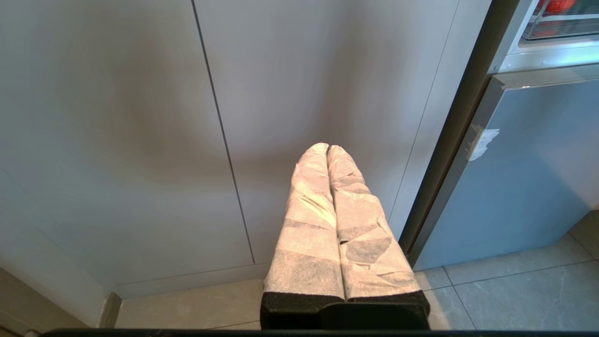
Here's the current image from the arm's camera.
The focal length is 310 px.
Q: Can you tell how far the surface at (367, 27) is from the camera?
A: It's about 54.7 cm away.
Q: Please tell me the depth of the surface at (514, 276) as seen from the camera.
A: It's roughly 115.9 cm from the lens.
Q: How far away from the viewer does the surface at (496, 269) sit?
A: 117.7 cm or so.
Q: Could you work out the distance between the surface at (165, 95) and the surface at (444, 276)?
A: That's roughly 113.5 cm.
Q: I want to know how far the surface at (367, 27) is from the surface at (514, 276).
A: roughly 114.1 cm
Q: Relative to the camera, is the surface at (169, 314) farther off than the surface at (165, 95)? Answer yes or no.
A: yes
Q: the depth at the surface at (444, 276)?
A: Approximately 116.3 cm.
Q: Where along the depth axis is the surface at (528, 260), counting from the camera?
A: I'd say 120.4 cm.
